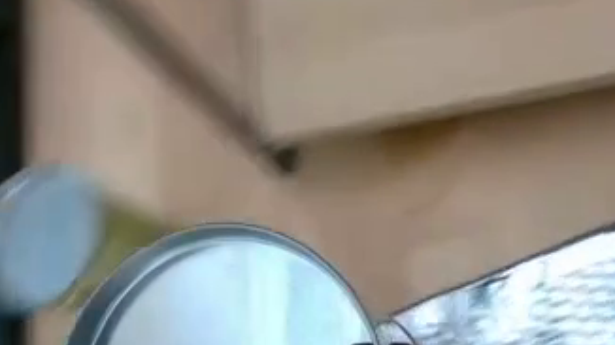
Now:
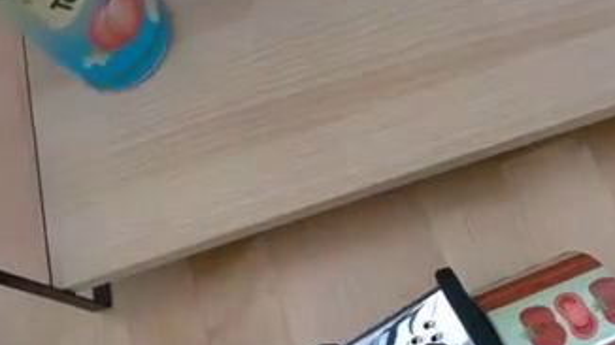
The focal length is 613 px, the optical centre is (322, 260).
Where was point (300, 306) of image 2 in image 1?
[504, 196]
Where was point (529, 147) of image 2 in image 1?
out of view
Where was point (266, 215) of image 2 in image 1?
[500, 88]
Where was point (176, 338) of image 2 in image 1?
[362, 212]
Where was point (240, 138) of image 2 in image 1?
[476, 3]
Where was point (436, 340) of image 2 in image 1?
out of view
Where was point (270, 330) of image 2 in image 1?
[467, 217]
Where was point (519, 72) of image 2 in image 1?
out of view
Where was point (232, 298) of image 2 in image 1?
[428, 179]
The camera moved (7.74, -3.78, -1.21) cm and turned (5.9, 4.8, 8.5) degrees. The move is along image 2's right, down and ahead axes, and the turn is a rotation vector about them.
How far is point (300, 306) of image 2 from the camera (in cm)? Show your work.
Same point in image 1: (504, 196)
Lens distortion: small
Corrected for the turn = (504, 196) rotated by (-5.9, -4.8, -8.5) degrees = (442, 238)
Parallax in x = 442 - 300 = 142 px
Pixels from centre = 442 - 322 = 120 px
Depth = (focal length * move right - pixels from centre * move ahead) / parallax = (613 * 7.74 - 120 * (-1.21)) / 142 = (4744.62 - (-145.2)) / 142 = 4889.82 / 142 = 34.4 cm
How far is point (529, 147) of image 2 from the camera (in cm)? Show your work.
Same point in image 1: out of view, so can't triangulate
Estimated depth: about 34.0 cm
